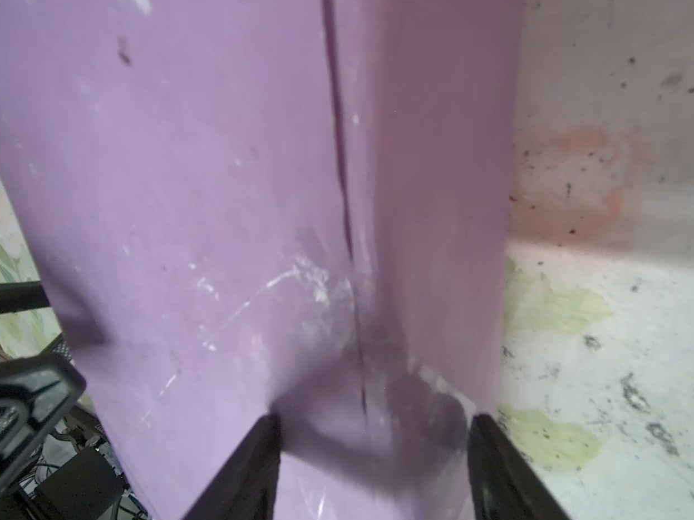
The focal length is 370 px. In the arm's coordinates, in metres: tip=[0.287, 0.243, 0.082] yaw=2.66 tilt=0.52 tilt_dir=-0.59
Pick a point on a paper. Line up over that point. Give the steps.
Paper: at (196, 100)
Spot straight below the gripper: (370, 437)
Error right in the image ≈ -0.026 m
Error up in the image ≈ 0.076 m
Image right, in the arm's axes = (cos(yaw), sin(yaw)) = (cos(2.66), sin(2.66)) = (-0.886, 0.463)
Image up, in the arm's axes = (-sin(yaw), cos(yaw)) = (-0.463, -0.886)
Move = error right × image right + error up × image up = -0.026 × (-0.886, 0.463) + 0.076 × (-0.463, -0.886) = (-0.012, -0.079) m
Goal = tip + move = (0.287, 0.243) + (-0.012, -0.079) = (0.275, 0.164) m
Distance to move = √((-0.012)² + (-0.079)²) = 0.080 m
Lined up to begin with (within 0.02 m)? 0.080 ≥ 0.02, so no
